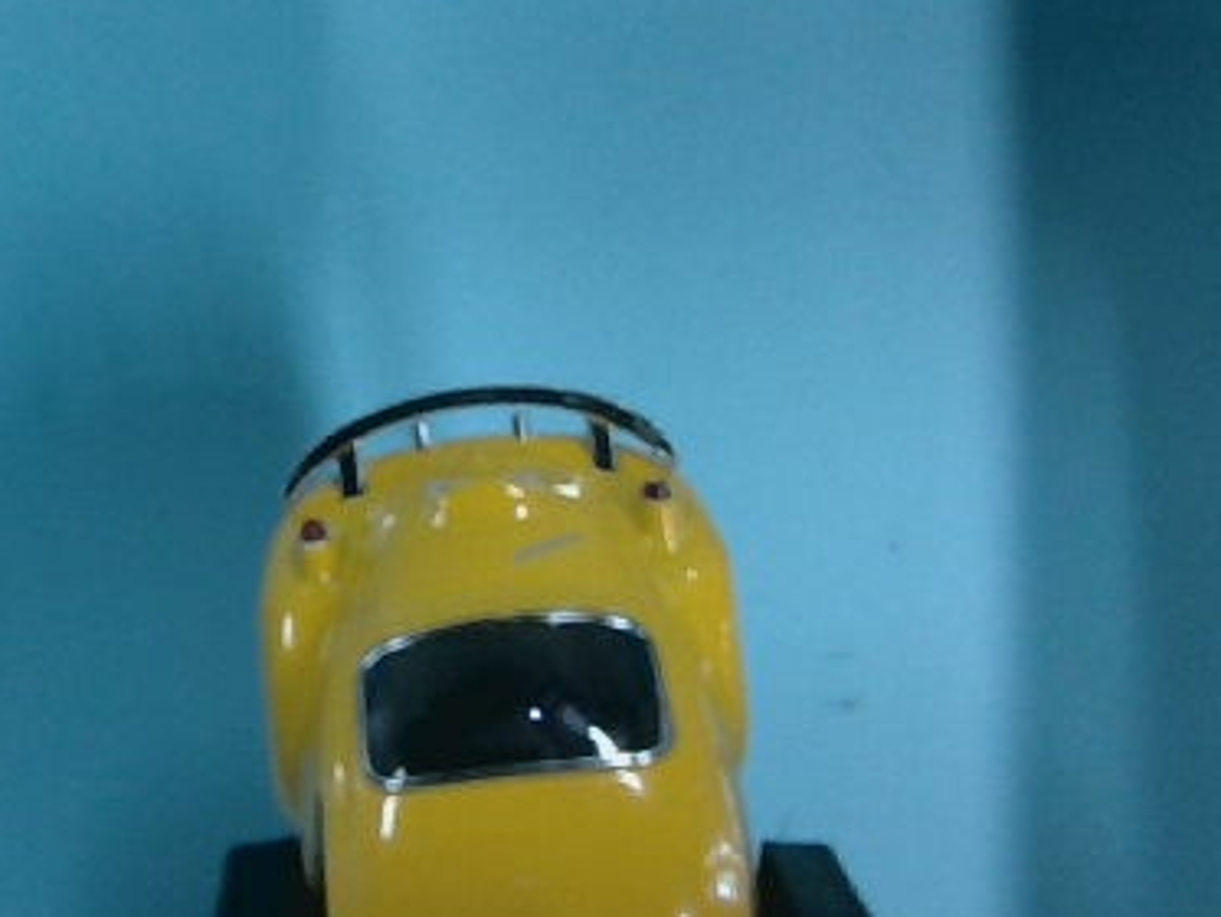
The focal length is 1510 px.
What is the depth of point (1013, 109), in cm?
21.5
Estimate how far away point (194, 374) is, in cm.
22.2
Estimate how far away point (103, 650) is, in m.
0.225
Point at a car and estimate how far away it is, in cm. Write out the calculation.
Position in the image: (499, 597)
Edges: (278, 798), (739, 770)
Size in pixels = √((739 - 278)² + (798 - 770)²) = 462 px
Real size ≈ 4.4 cm
Depth = focal length × real size / size in pixels = 1510 × 4.4 / 462 = 14.4 cm
